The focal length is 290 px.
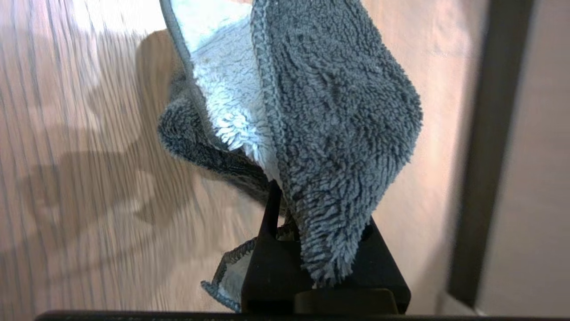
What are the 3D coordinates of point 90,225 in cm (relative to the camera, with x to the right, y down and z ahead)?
(-16.2, 5.2, 23.2)

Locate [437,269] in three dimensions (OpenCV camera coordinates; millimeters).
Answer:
(249, 178, 472)

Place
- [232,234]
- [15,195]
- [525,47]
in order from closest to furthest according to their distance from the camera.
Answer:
1. [15,195]
2. [232,234]
3. [525,47]

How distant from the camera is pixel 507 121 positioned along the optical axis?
392 millimetres

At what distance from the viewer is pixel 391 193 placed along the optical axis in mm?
384

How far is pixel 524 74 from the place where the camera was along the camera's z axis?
1.224ft

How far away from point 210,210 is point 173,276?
0.238 feet

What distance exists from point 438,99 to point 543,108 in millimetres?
123

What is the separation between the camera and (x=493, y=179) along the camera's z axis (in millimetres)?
412

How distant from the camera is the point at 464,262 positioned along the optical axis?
1.517 ft

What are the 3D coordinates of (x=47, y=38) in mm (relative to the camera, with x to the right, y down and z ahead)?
(-167, -86, 197)

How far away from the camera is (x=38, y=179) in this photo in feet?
0.686

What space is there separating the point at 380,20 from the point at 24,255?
0.392 metres

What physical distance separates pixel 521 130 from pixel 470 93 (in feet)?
0.267

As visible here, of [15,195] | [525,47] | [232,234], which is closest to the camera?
[15,195]

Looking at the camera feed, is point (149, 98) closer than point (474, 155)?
Yes

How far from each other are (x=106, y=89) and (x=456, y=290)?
56.8 cm

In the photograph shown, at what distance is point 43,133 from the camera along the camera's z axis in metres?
0.205

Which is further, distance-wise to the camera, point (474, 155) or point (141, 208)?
point (474, 155)

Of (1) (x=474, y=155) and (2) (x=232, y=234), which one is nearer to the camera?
(2) (x=232, y=234)

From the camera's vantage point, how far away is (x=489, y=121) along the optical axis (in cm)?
40.9

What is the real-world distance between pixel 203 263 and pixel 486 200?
0.406 m

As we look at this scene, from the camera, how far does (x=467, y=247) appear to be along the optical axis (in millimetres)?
454
